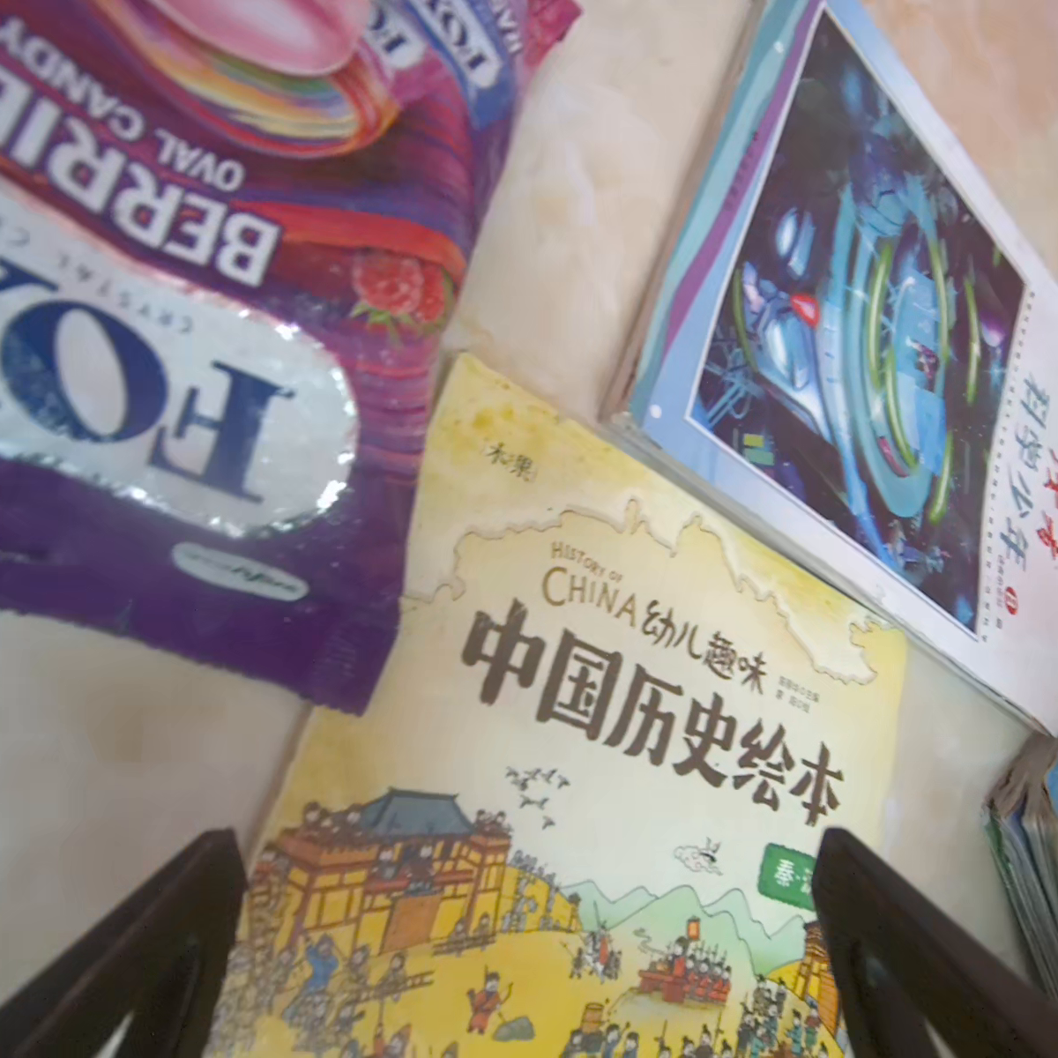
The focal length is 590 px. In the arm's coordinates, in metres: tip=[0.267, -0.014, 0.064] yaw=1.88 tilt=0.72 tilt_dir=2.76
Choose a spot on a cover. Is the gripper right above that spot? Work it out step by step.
Cover: at (609, 726)
Where the gripper would land: (430, 766)
Gap right in the image ~ 0.050 m
Gap up in the image ~ 0.002 m
Image right, in the arm's axes = (cos(yaw), sin(yaw)) = (cos(1.88), sin(1.88)) = (-0.304, 0.953)
Image up, in the arm's axes = (-sin(yaw), cos(yaw)) = (-0.953, -0.304)
Move = gap right * image right + gap up * image up = 0.050 * (-0.304, 0.953) + 0.002 * (-0.953, -0.304) = (-0.017, 0.047) m
Goal = tip + move = (0.267, -0.014) + (-0.017, 0.047) = (0.250, 0.033) m
Distance to move = sqrt((-0.017)**2 + 0.047**2) = 0.050 m
Lined up (within 0.02 m)? 0.050 >= 0.02, so no
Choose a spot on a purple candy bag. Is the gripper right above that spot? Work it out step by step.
Purple candy bag: at (11, 322)
Where the gripper would land: (430, 766)
Gap right in the image ~ -0.073 m
Gap up in the image ~ 0.077 m
Image right, in the arm's axes = (cos(yaw), sin(yaw)) = (cos(1.88), sin(1.88)) = (-0.304, 0.953)
Image up, in the arm's axes = (-sin(yaw), cos(yaw)) = (-0.953, -0.304)
Move = gap right * image right + gap up * image up = -0.073 * (-0.304, 0.953) + 0.077 * (-0.953, -0.304) = (-0.051, -0.093) m
Goal = tip + move = (0.267, -0.014) + (-0.051, -0.093) = (0.216, -0.107) m
Distance to move = sqrt((-0.051)**2 + (-0.093)**2) = 0.106 m
Lined up (within 0.02 m)? 0.106 >= 0.02, so no
